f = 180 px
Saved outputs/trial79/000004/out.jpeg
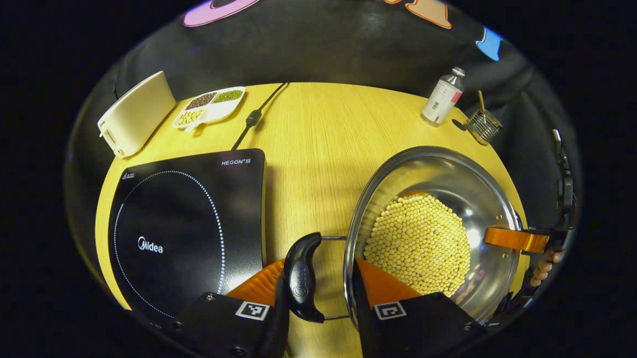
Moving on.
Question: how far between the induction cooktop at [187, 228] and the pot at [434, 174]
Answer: 0.282 meters

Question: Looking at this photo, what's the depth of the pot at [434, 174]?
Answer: 0.176 meters

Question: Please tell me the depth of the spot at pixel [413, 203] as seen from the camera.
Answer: 0.191 meters

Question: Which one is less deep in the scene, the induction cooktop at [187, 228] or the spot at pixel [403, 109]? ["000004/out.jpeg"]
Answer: the induction cooktop at [187, 228]

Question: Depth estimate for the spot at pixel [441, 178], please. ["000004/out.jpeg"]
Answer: 0.178 meters

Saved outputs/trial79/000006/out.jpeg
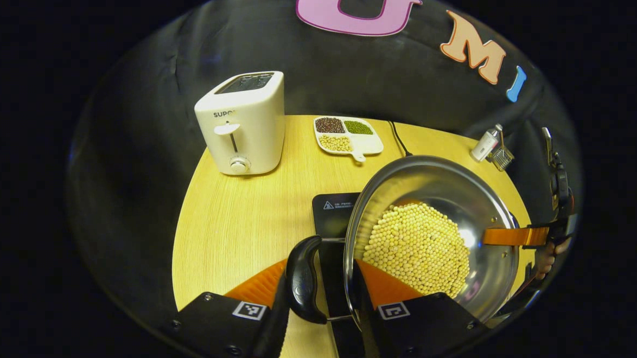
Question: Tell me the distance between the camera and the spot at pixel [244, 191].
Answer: 0.274 meters

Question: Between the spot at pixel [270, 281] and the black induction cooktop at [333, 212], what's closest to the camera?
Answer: the spot at pixel [270, 281]

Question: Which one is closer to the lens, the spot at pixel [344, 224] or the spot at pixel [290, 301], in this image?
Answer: the spot at pixel [290, 301]

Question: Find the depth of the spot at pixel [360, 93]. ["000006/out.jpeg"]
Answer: 0.400 meters

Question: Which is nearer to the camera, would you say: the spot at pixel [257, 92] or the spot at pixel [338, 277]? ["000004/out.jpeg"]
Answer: the spot at pixel [338, 277]

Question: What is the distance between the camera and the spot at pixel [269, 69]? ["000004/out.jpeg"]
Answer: 0.336 meters

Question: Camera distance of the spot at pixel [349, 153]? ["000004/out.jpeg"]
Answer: 0.255 meters

